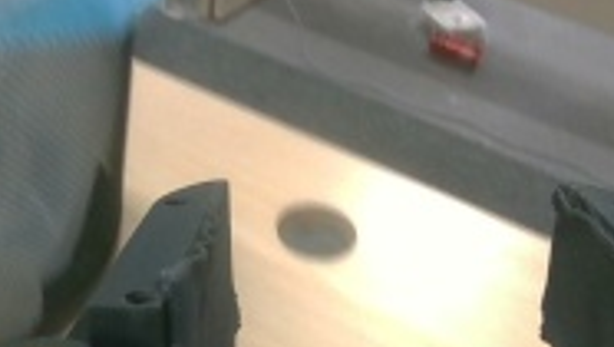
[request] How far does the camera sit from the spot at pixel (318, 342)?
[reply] The spot at pixel (318, 342) sits about 37.4 centimetres away.
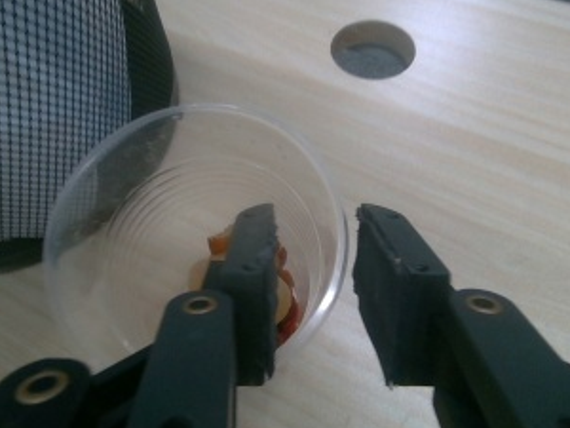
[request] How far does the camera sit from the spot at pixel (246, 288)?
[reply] The spot at pixel (246, 288) sits about 7.6 centimetres away.
